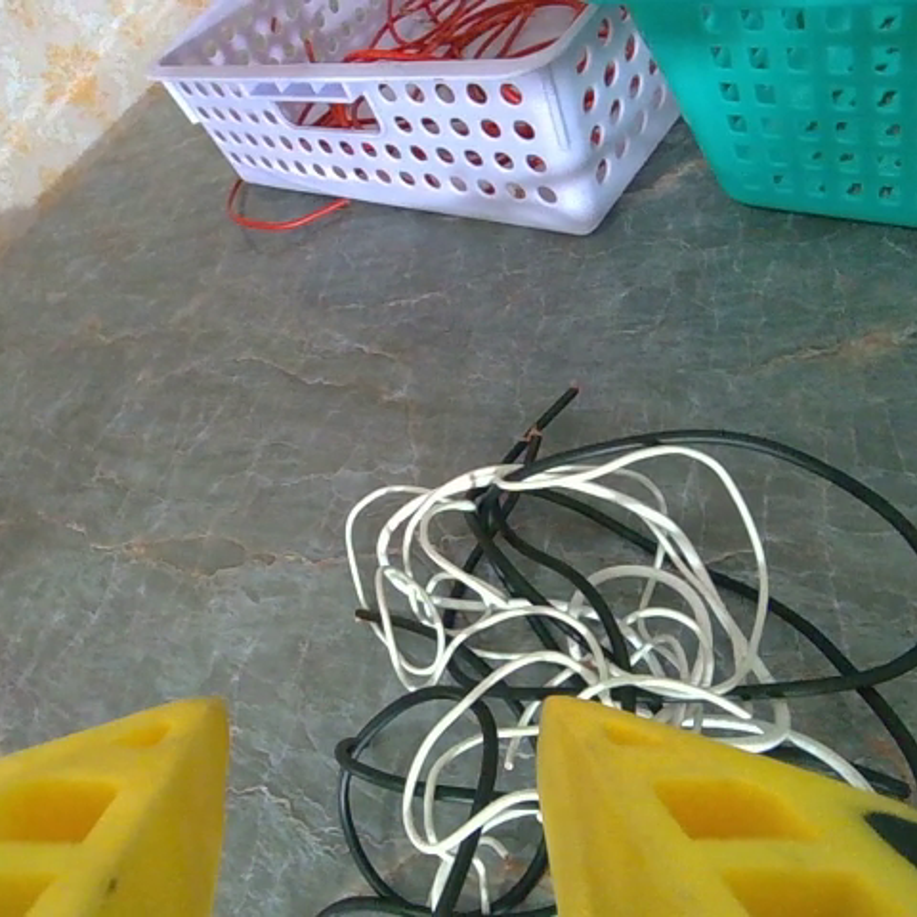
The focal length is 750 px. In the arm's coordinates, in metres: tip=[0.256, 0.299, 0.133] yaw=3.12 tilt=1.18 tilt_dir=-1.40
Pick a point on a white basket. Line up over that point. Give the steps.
White basket: at (530, 142)
Spot straight below the gripper: (589, 881)
Error right in the picture: about 0.029 m (measured in the arm's xy plane; from this camera angle, the point appears left of the landing spot)
Error up in the picture: about 0.219 m
Picture right, in the arm's axes = (cos(yaw), sin(yaw)) = (cos(3.12), sin(3.12)) = (-1.000, 0.022)
Picture up, in the arm's axes = (-sin(yaw), cos(yaw)) = (-0.022, -1.000)
Move = error right * picture right + error up * picture up = 0.029 * (-1.000, 0.022) + 0.219 * (-0.022, -1.000) = (-0.034, -0.218) m
New position = tip + move = (0.256, 0.299) + (-0.034, -0.218) = (0.222, 0.081) m
Length of the move = sqrt((-0.034)^2 + (-0.218)^2) = 0.221 m
Lined up to begin with (within 0.02 m)? 0.221 >= 0.02, so no
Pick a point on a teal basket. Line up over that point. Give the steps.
Teal basket: at (835, 109)
Spot straight below the gripper: (589, 881)
Error right in the picture: about 0.110 m
Error up in the picture: about 0.168 m
Picture right, in the arm's axes = (cos(yaw), sin(yaw)) = (cos(3.12), sin(3.12)) = (-1.000, 0.022)
Picture up, in the arm's axes = (-sin(yaw), cos(yaw)) = (-0.022, -1.000)
Move = error right * picture right + error up * picture up = 0.110 * (-1.000, 0.022) + 0.168 * (-0.022, -1.000) = (-0.114, -0.166) m
New position = tip + move = (0.256, 0.299) + (-0.114, -0.166) = (0.142, 0.133) m
Length of the move = sqrt((-0.114)^2 + (-0.166)^2) = 0.201 m
Lined up to begin with (within 0.02 m)? 0.201 >= 0.02, so no
